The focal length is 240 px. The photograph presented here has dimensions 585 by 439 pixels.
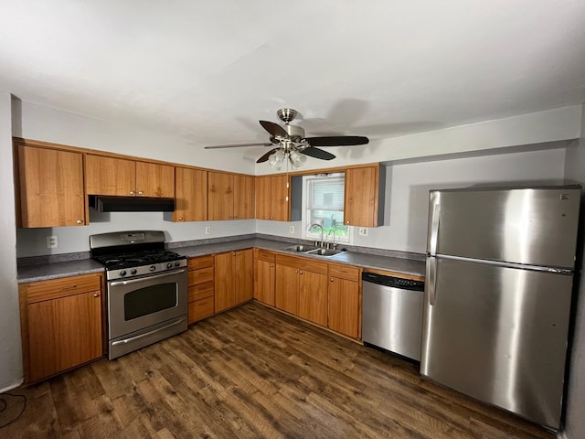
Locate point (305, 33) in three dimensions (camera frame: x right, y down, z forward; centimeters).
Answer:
(6, -90, 117)

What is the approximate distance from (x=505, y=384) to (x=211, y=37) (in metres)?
3.05

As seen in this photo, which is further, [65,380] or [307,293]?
[307,293]

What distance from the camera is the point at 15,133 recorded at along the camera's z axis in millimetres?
2104

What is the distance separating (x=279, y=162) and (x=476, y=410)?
257 cm

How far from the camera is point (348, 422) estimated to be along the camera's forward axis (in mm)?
1770

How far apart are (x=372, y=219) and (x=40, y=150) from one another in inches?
137

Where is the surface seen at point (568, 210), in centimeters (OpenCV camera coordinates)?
(185, -6, 162)

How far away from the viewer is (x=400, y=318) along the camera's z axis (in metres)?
2.46

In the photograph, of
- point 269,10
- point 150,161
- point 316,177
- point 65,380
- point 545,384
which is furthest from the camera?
point 316,177

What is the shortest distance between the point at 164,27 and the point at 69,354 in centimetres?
278

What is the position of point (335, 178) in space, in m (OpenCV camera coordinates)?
(0.64, -0.61, 3.63)

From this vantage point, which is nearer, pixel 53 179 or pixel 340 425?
pixel 340 425

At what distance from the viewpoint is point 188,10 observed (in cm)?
106

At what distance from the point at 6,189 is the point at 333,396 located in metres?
3.19

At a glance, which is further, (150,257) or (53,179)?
(150,257)

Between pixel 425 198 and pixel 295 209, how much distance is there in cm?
195

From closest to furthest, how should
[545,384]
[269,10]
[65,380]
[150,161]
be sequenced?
[269,10] < [545,384] < [65,380] < [150,161]

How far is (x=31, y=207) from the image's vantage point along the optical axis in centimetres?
217

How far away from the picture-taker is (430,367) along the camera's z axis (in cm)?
217

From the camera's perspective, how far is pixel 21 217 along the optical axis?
2141mm

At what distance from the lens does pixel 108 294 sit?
2355 millimetres

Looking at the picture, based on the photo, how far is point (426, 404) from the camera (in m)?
1.96
